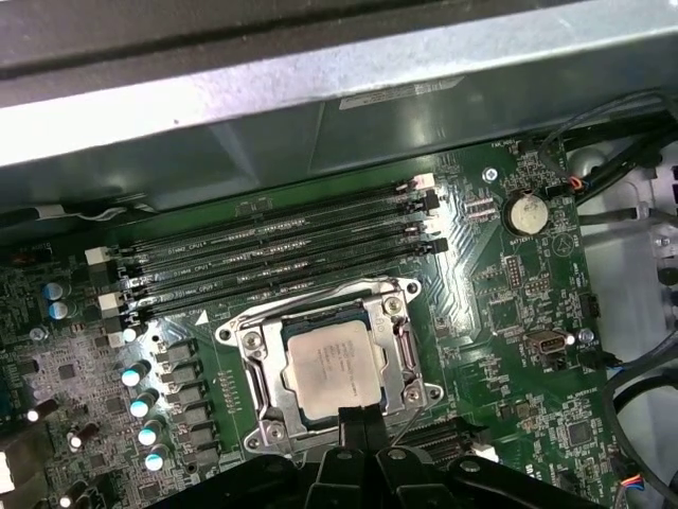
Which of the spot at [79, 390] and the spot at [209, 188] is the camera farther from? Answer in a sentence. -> From the camera's viewpoint, the farther of the spot at [79, 390] and the spot at [209, 188] is the spot at [79, 390].
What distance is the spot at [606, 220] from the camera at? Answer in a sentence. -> Along the camera's viewing axis, the spot at [606, 220] is 23.9 cm out.
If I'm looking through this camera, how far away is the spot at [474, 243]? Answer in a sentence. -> The camera sees the spot at [474, 243] at a depth of 21.4 cm.
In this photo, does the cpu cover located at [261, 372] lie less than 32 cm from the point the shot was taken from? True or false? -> True.
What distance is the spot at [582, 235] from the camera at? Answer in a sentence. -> Seen from the camera, the spot at [582, 235] lies at a depth of 22.1 cm.
